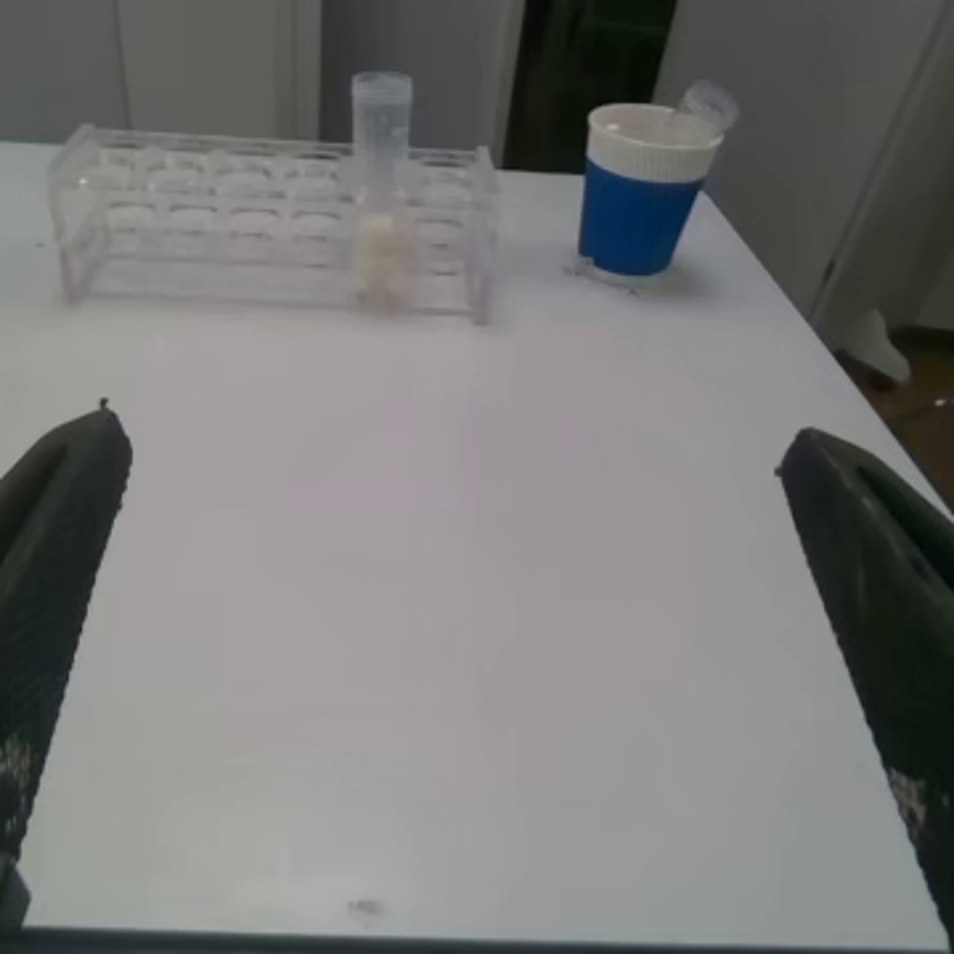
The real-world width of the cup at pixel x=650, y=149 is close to 6cm.
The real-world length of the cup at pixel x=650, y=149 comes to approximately 10cm.
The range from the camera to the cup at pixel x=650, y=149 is 48cm.
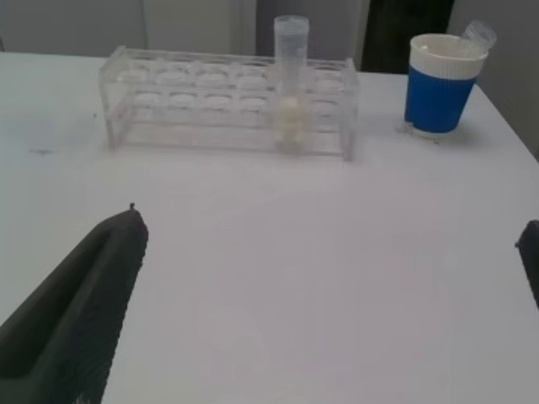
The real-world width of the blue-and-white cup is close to 7cm.
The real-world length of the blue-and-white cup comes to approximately 10cm.
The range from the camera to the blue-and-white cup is 51cm.
